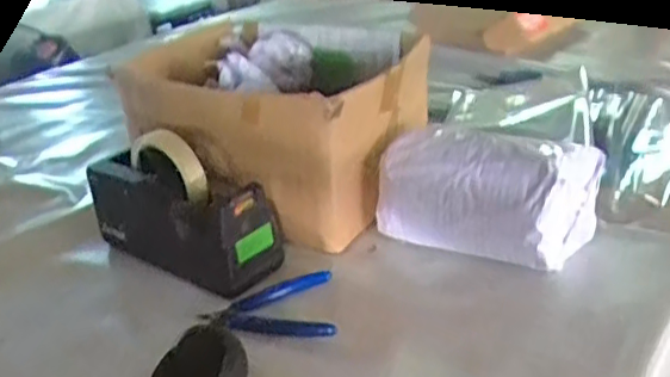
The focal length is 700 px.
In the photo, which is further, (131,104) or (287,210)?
(131,104)

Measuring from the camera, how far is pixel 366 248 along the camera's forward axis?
0.682m

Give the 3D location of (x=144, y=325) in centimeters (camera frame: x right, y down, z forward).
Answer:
(-16.6, 11.9, 61.4)

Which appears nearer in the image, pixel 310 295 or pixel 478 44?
pixel 310 295

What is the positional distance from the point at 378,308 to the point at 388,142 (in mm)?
183

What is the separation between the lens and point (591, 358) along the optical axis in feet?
1.788

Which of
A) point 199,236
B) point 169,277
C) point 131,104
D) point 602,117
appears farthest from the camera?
point 602,117

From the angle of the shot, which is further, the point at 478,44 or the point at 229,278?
the point at 478,44

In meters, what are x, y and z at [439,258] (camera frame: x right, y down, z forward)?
(0.096, 0.064, 0.649)

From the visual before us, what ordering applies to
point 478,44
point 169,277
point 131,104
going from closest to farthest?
point 169,277 → point 131,104 → point 478,44

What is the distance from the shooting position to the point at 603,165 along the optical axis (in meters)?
0.677

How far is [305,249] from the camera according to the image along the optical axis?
0.674m

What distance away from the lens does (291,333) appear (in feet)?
1.890

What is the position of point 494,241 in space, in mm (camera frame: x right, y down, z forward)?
(139, 46, 612)

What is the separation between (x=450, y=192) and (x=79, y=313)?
13.64 inches

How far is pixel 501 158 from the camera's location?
61.5 cm

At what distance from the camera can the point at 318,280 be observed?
63.4 cm

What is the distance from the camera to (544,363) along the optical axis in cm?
53.6

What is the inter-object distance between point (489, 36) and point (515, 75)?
19.5 cm

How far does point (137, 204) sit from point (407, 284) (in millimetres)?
261

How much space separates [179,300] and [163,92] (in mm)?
203

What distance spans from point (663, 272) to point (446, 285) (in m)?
0.202

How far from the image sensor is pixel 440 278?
2.023 ft
